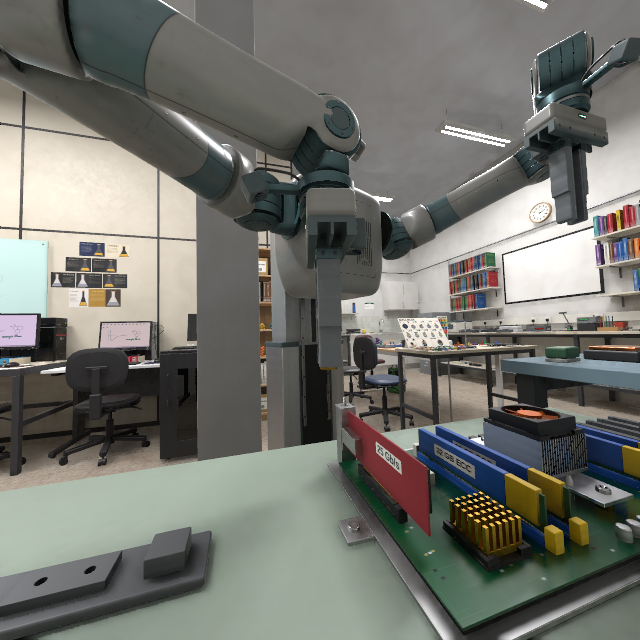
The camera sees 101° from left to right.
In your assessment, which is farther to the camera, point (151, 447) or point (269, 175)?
point (151, 447)

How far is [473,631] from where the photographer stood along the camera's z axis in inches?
5.29

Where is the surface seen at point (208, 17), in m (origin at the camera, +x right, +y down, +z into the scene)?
(-0.581, -1.575, 1.361)

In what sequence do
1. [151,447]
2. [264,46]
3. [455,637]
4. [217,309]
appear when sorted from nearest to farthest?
[455,637], [217,309], [151,447], [264,46]

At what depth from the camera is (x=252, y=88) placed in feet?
0.813

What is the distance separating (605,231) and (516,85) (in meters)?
2.127

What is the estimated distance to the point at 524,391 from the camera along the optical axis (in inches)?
23.68

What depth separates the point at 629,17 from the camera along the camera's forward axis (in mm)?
2601

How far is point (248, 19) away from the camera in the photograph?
142.1 cm

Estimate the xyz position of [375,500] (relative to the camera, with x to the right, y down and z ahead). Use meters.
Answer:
(0.049, 0.158, 0.229)

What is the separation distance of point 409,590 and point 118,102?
52.5cm

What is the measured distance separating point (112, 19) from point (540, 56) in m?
0.621

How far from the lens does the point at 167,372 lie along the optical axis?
204.4cm

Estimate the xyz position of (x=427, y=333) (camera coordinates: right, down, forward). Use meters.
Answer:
(0.936, 0.118, 2.276)

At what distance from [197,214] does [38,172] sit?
286.9 cm

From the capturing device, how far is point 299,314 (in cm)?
81.4

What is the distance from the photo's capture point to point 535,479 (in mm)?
203

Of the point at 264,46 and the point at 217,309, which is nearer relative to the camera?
the point at 217,309

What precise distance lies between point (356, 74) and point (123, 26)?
3981mm

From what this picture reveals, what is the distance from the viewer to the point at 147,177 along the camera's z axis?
2.977m

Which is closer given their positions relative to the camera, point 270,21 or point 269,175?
point 269,175

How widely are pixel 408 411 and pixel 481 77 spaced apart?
13.562 ft

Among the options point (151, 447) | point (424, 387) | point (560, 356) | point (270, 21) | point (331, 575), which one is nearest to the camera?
point (331, 575)
